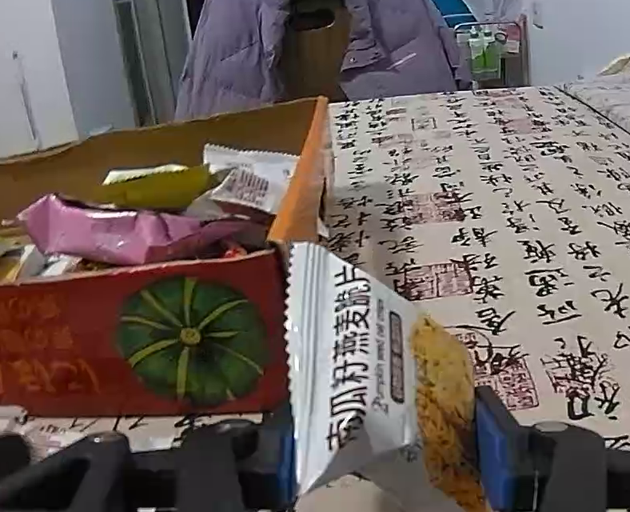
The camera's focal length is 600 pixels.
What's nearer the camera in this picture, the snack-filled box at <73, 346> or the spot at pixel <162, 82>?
the snack-filled box at <73, 346>
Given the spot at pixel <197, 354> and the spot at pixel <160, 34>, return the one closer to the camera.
the spot at pixel <197, 354>
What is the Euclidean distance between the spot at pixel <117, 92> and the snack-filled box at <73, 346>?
3375 mm
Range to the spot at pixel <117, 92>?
3265 mm
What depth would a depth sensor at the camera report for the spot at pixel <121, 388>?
228 mm
